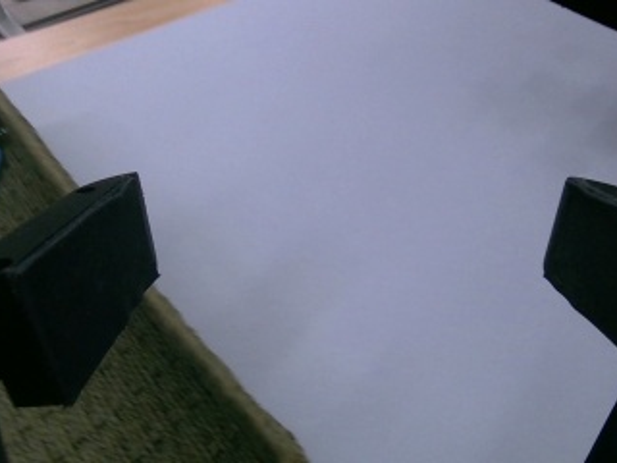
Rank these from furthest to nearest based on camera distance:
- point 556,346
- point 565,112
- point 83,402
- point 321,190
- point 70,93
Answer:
point 565,112 → point 70,93 → point 321,190 → point 556,346 → point 83,402

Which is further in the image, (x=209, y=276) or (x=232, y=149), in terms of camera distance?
(x=232, y=149)

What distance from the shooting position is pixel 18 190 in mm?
299

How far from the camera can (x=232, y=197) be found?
0.314m

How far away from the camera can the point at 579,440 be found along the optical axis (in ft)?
0.751

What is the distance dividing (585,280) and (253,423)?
8.9 centimetres

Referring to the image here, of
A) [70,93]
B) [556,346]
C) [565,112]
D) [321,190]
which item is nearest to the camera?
[556,346]

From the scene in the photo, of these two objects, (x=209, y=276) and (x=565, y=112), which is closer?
(x=209, y=276)

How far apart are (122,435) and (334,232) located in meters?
0.176

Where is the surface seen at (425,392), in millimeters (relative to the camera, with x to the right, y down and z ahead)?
(68, 93, 239)

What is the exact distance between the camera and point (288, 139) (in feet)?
1.163

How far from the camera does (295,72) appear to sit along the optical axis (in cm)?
41.1

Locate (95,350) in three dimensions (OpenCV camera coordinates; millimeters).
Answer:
(-37, 20, 73)

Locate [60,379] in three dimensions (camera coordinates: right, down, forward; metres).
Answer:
(-0.038, 0.023, 0.065)

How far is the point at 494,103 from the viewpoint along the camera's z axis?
0.411 metres

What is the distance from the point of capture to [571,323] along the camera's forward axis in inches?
10.73

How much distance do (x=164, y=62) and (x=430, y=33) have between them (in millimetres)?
297

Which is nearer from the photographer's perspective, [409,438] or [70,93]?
[409,438]

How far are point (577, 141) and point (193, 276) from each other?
36.7 centimetres

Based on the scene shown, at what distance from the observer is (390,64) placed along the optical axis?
434 mm

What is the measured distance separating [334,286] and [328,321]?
0.025 meters

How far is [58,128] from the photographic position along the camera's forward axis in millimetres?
343

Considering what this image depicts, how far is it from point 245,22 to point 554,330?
0.419 metres
